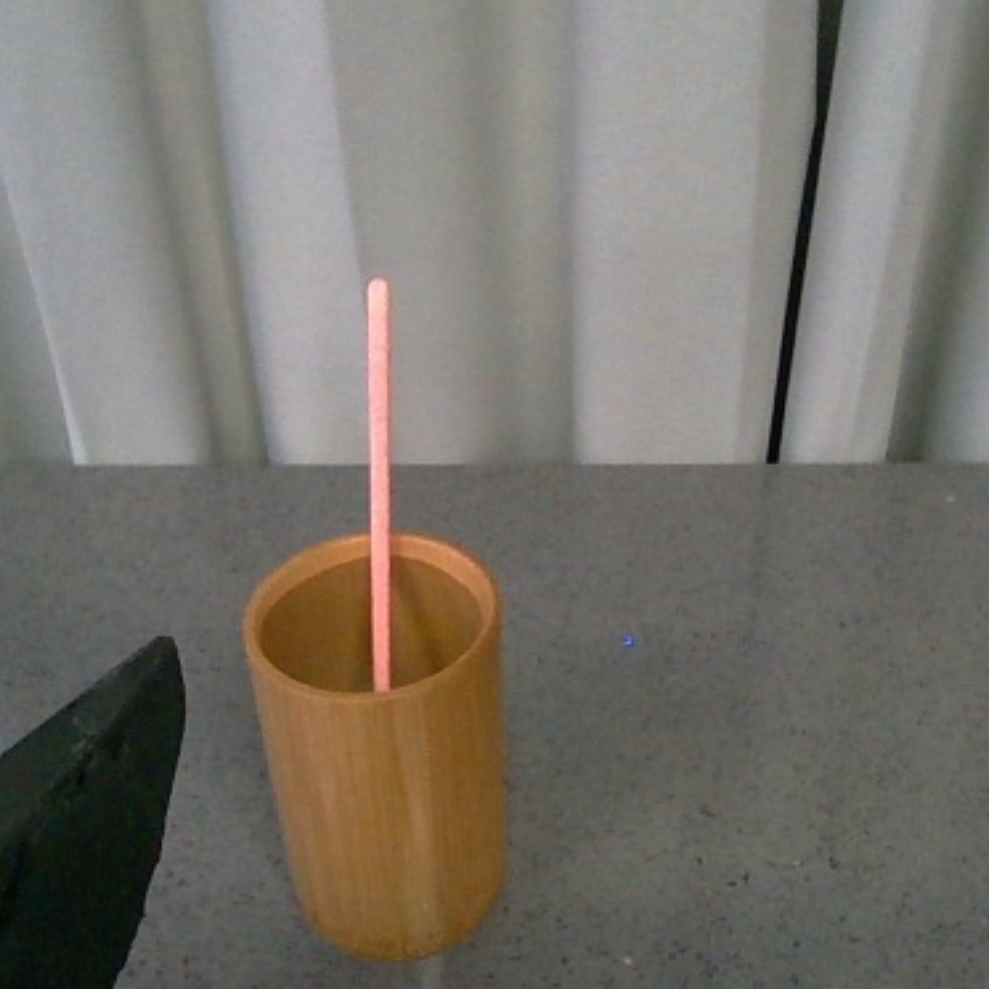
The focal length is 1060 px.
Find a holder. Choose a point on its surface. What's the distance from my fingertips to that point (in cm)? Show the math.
Where the fingertips would meet: at (593, 669), depth ≈ 10.0 cm
Holder: at (380, 746), depth ≈ 30.9 cm
Forward = object depth - fingertip depth = 30.9 - 10.0 = 20.9 cm
Right of the fingertips ≈ -4.6 cm
Down from the fingertips ≈ 7.0 cm
Distance = sqrt(forward^2 + right^2 + down^2) = sqrt(20.9^2 + (-4.6)^2 + 7.0^2) = 22.5 cm
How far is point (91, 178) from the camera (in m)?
0.559
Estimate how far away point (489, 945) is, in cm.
37.2
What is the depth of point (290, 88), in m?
0.529
